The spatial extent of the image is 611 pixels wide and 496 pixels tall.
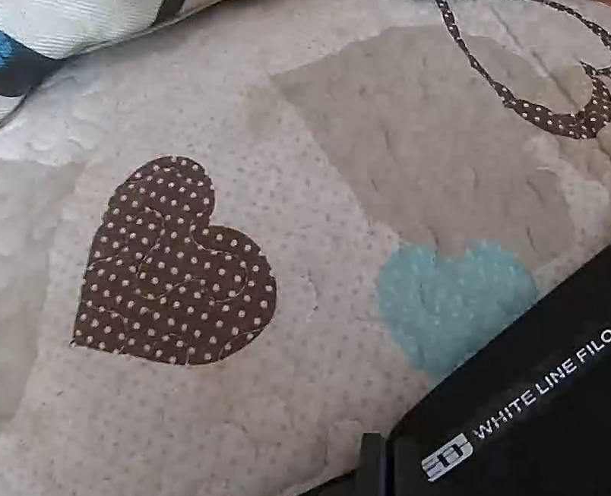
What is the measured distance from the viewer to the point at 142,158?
209mm

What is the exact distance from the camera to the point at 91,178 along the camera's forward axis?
0.681 ft

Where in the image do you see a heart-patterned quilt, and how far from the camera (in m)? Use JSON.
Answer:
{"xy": [240, 133], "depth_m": 0.210}

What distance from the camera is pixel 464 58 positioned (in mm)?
222

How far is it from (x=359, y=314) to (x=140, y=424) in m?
0.09

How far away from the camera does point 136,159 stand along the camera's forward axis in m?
0.21

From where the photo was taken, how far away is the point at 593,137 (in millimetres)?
199

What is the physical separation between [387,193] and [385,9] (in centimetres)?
11.6

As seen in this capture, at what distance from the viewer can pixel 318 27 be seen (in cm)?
22.7

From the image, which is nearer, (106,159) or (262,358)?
(262,358)

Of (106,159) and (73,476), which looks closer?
(73,476)

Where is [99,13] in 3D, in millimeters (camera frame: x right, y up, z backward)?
(-89, 99, -164)

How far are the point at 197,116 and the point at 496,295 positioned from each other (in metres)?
0.15

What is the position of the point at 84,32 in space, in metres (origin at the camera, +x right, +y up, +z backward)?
(-0.095, 0.092, -0.166)

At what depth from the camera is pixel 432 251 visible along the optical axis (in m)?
0.18

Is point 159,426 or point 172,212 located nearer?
point 159,426

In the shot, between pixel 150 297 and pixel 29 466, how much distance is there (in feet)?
0.29

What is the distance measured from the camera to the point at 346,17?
22.9 centimetres
